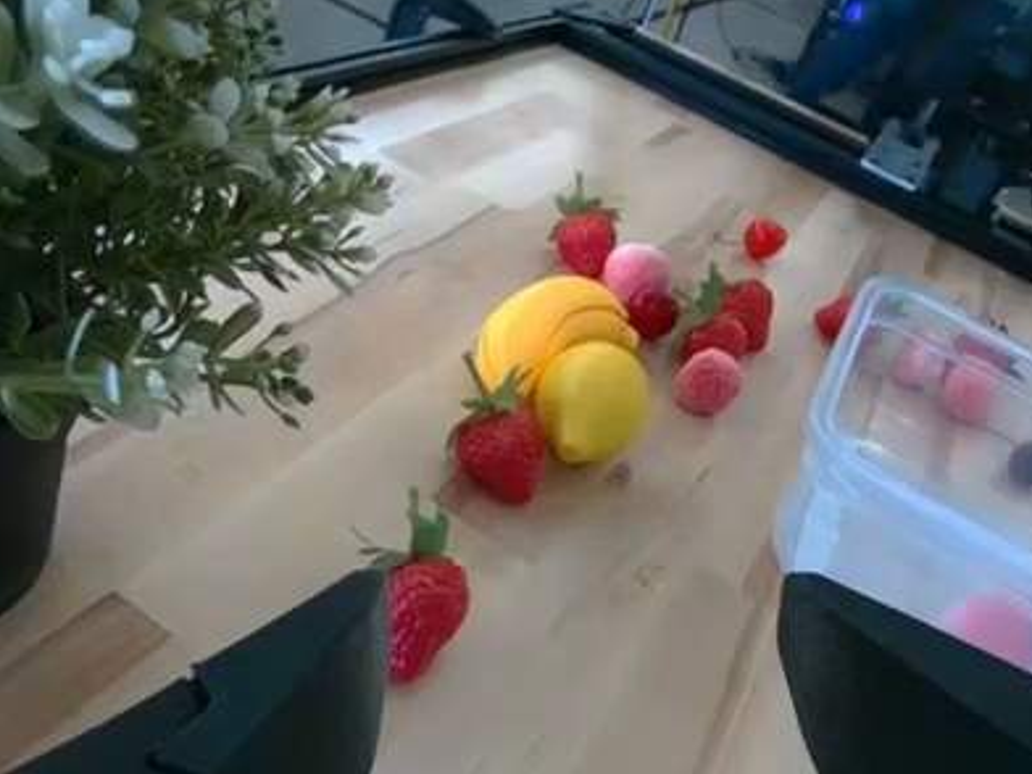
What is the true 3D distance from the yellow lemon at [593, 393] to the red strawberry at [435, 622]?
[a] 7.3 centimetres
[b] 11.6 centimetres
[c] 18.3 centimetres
b
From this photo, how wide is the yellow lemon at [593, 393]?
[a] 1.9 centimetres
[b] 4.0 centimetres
b
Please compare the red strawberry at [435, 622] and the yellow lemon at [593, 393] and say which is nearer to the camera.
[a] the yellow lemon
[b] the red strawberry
b
